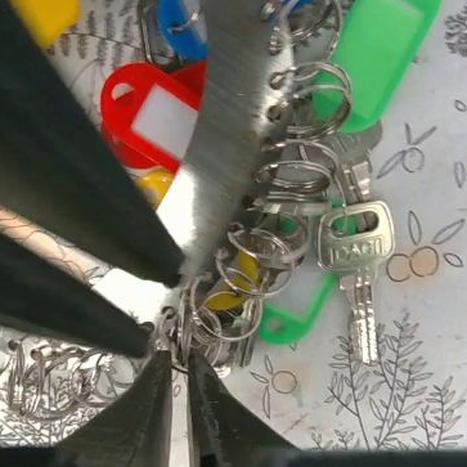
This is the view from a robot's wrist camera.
Question: If the red tag @ (153, 121) stays put and the small metal key @ (353, 256) is nudged so they separate, which way is the small metal key @ (353, 256) nudged, left or right, as the camera sees it?
Answer: right

Question: Moving the small metal key @ (353, 256) only sideways to close the gap with the blue tag @ (182, 22), does it go left or right?
Answer: left

Question: To tow the red tag @ (153, 121) toward the nearer side edge of the picture, do you pull it right?
Answer: no

Question: Cropping in from just one edge, from which edge, top or bottom, would the small metal key @ (353, 256) survive longer than the blue tag @ (182, 22)?
Answer: top

